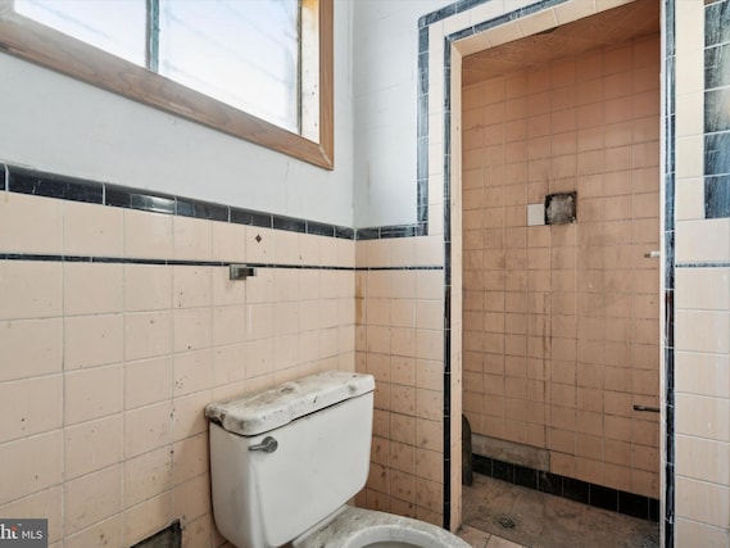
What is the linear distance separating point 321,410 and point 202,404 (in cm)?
32

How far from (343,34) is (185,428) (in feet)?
5.08

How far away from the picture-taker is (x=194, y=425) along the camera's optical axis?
0.99 m

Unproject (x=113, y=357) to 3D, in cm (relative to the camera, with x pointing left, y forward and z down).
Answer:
(55, 84, 18)

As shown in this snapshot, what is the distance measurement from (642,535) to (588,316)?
0.96 m

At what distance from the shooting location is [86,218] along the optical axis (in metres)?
0.80

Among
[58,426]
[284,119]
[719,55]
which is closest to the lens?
[58,426]

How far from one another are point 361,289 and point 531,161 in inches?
47.5

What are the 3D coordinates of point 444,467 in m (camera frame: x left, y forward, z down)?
(-0.29, 1.39, 0.71)

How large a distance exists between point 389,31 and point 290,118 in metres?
0.55

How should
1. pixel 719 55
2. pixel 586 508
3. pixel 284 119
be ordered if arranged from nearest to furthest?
1. pixel 719 55
2. pixel 284 119
3. pixel 586 508

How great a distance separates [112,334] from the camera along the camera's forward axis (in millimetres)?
839

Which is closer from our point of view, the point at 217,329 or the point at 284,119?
the point at 217,329

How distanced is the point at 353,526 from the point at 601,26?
2.16m

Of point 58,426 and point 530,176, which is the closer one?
point 58,426

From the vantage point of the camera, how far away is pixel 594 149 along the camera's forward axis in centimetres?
186

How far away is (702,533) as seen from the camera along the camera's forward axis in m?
1.01

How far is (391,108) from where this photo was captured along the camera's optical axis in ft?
4.98

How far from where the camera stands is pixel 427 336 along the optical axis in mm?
1425

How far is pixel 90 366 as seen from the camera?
0.81m

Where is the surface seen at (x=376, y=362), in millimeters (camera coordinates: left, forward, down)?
(-48, 1542, 359)

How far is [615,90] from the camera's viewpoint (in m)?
1.81

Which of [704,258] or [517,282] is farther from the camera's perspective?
[517,282]
